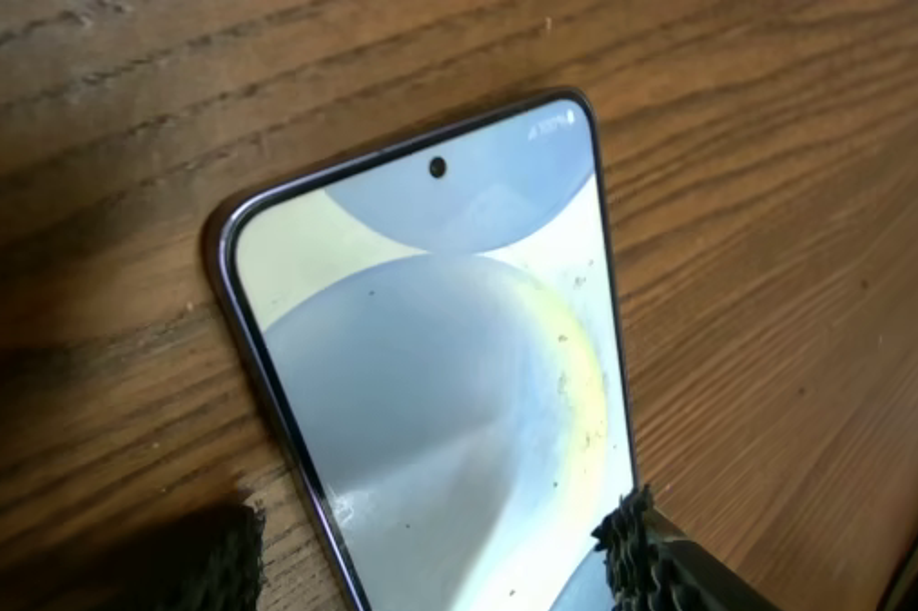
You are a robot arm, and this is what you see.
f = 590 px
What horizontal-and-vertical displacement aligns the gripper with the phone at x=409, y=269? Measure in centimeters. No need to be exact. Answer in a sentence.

The alignment correction needed for the phone in the tool frame is 0 cm right and 4 cm up.

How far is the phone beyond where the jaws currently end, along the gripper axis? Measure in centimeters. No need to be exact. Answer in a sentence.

The forward offset of the phone from the gripper's fingertips along the approach axis is 2 cm.

